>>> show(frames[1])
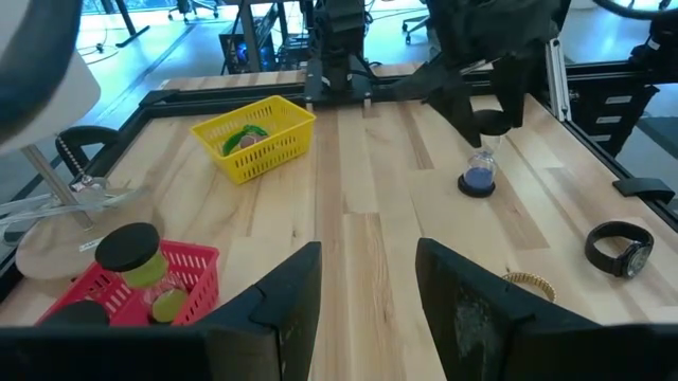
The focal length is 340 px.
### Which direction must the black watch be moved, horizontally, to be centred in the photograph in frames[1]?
Left.

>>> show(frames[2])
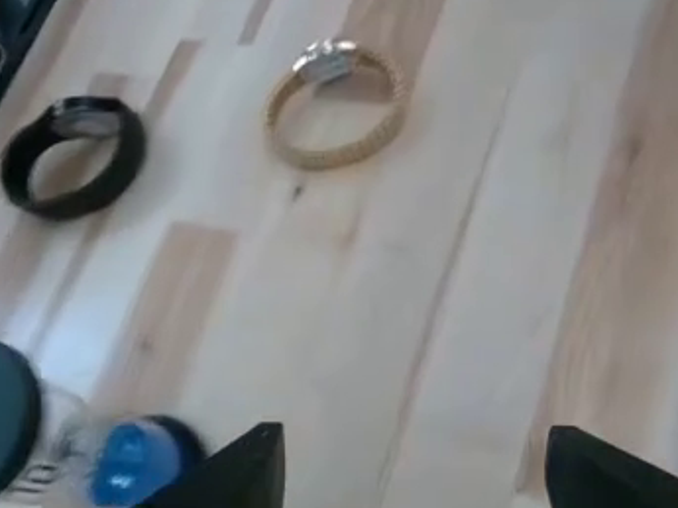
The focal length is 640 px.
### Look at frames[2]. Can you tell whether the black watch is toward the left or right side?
Left.

